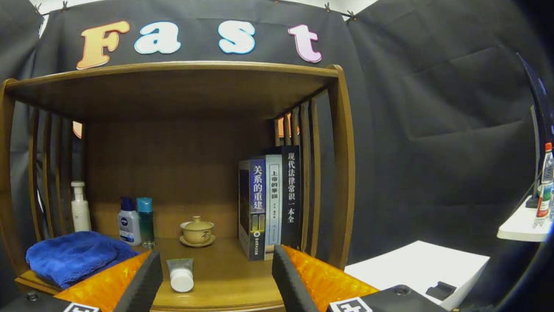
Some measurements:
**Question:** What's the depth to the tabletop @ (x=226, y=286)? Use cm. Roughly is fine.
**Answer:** ~35 centimeters.

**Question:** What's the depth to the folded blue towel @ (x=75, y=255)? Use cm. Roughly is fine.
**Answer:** ~26 centimeters.

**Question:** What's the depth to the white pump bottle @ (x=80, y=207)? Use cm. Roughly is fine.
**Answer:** ~43 centimeters.

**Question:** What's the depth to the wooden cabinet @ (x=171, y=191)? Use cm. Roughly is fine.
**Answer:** ~61 centimeters.

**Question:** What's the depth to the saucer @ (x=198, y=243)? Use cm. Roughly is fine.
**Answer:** ~53 centimeters.

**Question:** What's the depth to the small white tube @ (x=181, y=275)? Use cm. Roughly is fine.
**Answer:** ~32 centimeters.

